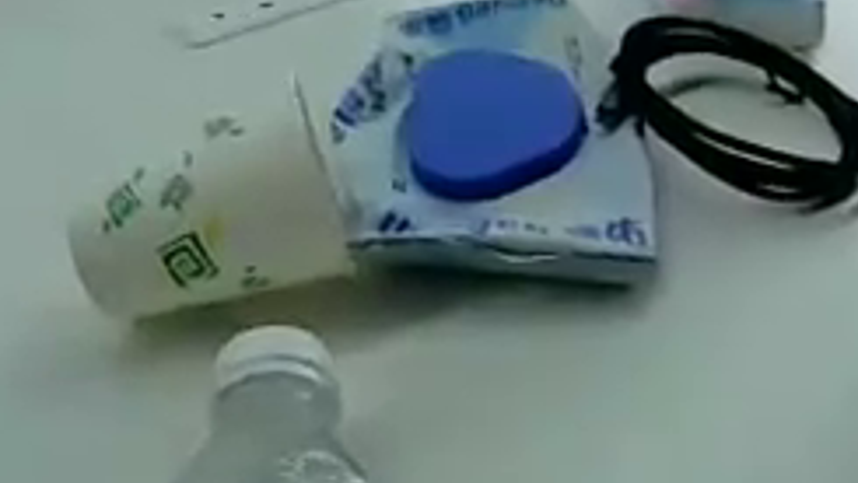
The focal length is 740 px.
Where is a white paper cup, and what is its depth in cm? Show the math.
Location: (232, 218)
Endpoints: (182, 151), (227, 299)
Apparent span = √((227 − 182)² + (299 − 151)²) = 155 px
Real span ≈ 4.9 cm
Depth = focal length × real span / apparent span = 740 × 4.9 / 155 = 23.4 cm
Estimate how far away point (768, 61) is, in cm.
32.8
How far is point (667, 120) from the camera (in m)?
0.28
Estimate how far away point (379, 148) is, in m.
0.31
